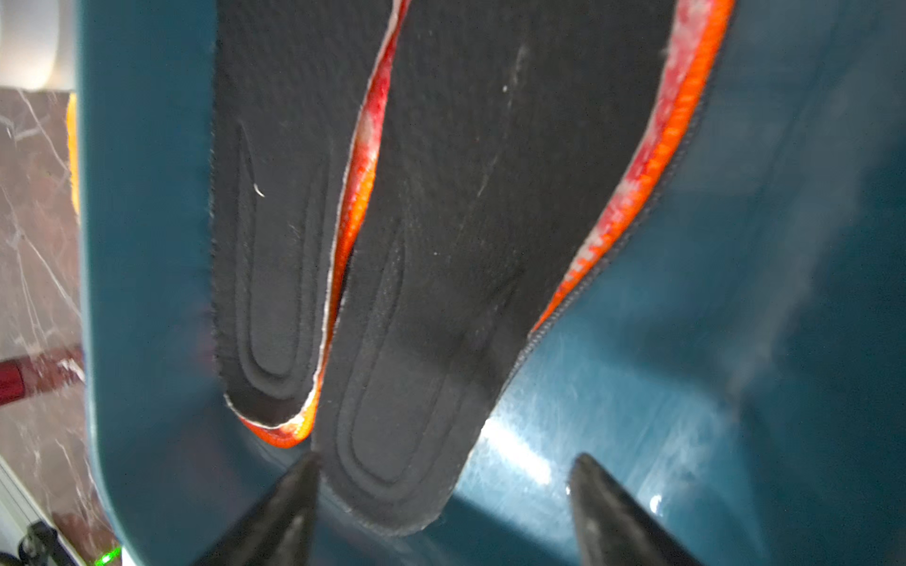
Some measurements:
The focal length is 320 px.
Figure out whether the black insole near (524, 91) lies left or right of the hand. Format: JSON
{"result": "right"}

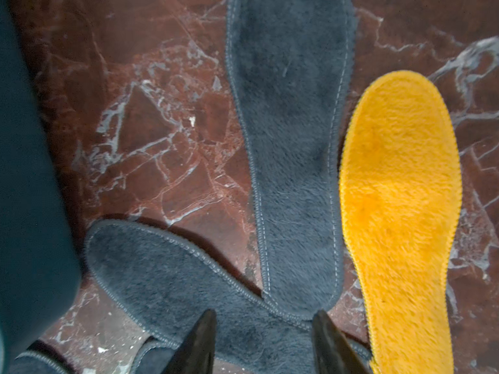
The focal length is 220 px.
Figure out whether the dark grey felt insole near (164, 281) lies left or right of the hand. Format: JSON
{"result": "left"}

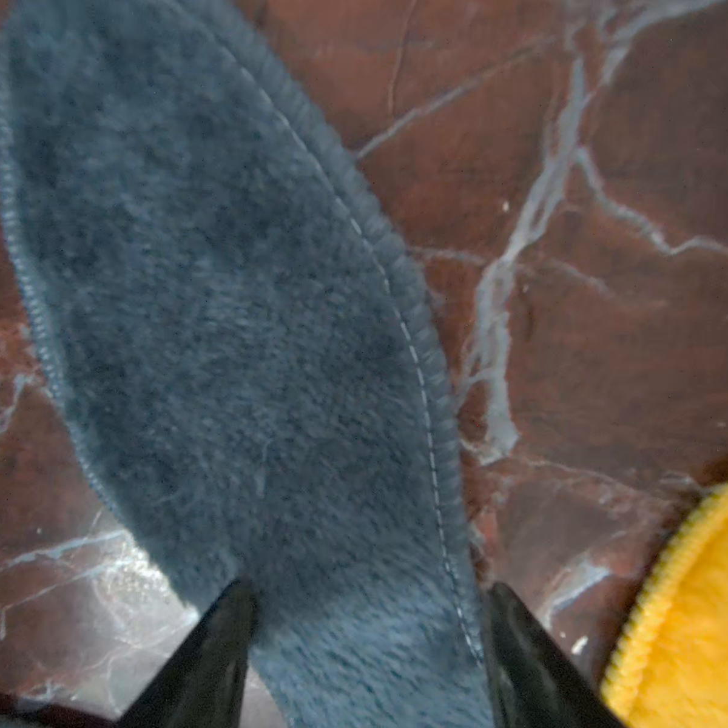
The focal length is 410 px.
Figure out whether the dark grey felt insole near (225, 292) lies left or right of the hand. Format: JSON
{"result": "left"}

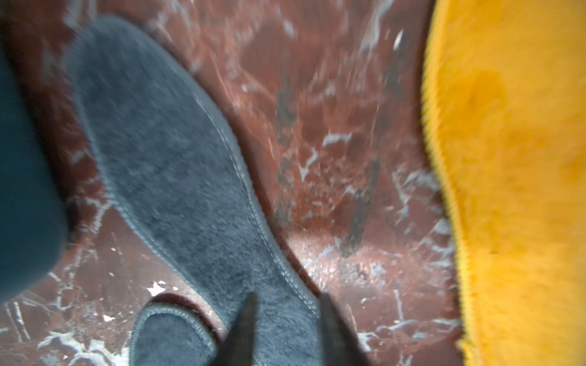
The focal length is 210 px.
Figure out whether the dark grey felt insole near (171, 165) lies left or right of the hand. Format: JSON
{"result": "left"}

